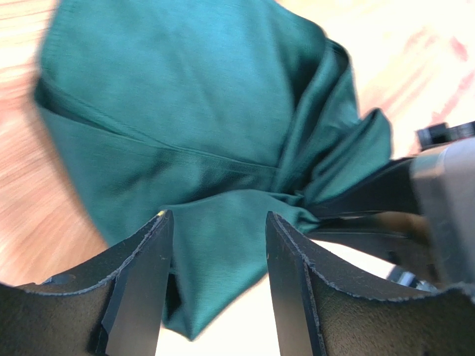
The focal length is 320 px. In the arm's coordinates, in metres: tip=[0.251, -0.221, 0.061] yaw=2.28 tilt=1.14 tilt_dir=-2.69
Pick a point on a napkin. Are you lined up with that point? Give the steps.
Napkin: pixel (196, 96)
Spot straight below the gripper: (192, 225)
Gap right in the image ~ 0.008 m
Gap up in the image ~ 0.085 m
Image right, in the arm's axes = (cos(yaw), sin(yaw)) = (cos(2.28), sin(2.28)) = (-0.651, 0.759)
Image up, in the arm's axes = (-sin(yaw), cos(yaw)) = (-0.759, -0.651)
Move = gap right * image right + gap up * image up = 0.008 * (-0.651, 0.759) + 0.085 * (-0.759, -0.651) = (-0.070, -0.049) m
New position = tip + move = (0.251, -0.221) + (-0.070, -0.049) = (0.181, -0.270) m
Length of the move = sqrt((-0.070)**2 + (-0.049)**2) = 0.085 m
Lined up (within 0.02 m)? 0.085 >= 0.02, so no
